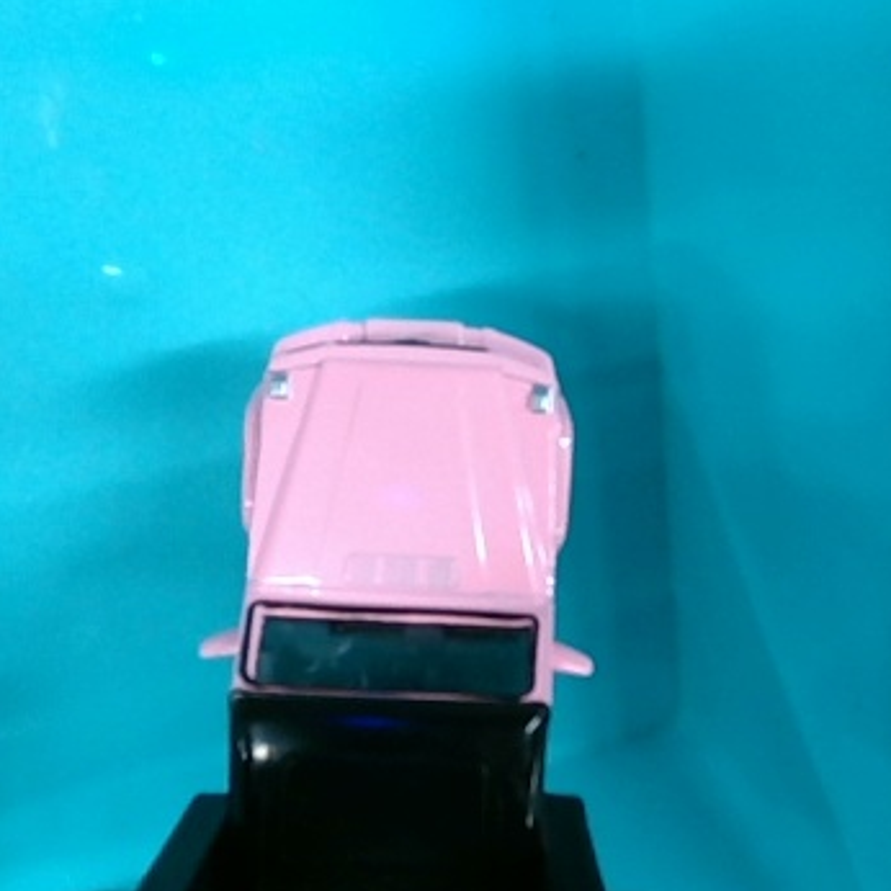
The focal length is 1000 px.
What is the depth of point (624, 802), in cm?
25.0
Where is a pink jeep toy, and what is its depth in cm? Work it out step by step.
Pixel: (408, 444)
Endpoints: (395, 694), (408, 320)
Size in pixels = sqrt((408 - 395)^2 + (694 - 320)^2) = 374 px
Physical size ≈ 5.9 cm
Depth = focal length * physical size / size in pixels = 1000 * 5.9 / 374 = 15.8 cm
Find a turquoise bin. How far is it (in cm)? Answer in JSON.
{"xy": [1, 150], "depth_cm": 17.5}
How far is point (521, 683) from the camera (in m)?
0.142
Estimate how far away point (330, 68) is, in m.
0.183
